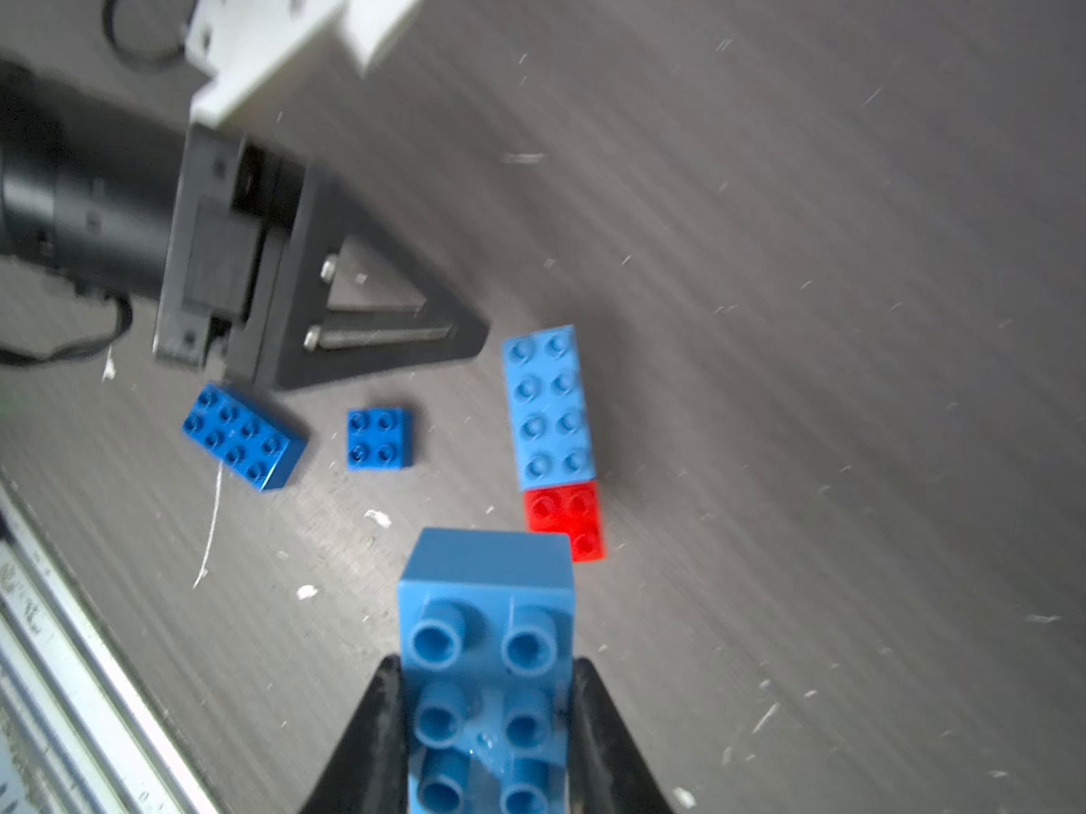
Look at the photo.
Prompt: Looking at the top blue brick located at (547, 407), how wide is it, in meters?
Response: ~0.032 meters

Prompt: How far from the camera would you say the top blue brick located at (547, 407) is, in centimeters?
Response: ~19.9 centimeters

